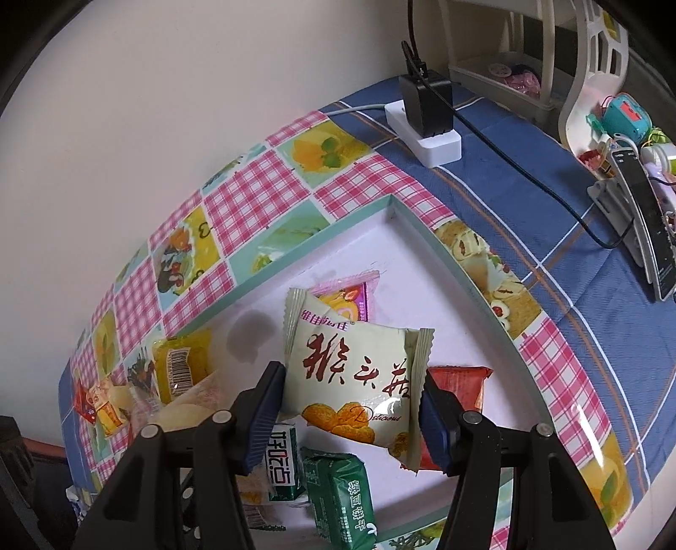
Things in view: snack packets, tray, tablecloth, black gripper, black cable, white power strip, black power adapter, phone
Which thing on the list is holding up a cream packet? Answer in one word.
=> Gripper
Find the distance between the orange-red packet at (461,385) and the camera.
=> 0.140 m
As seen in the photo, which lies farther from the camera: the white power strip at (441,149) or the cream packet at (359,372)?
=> the white power strip
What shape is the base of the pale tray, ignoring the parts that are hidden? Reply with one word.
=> Rectangle
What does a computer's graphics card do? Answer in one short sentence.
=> It produces the images shown on the screen.
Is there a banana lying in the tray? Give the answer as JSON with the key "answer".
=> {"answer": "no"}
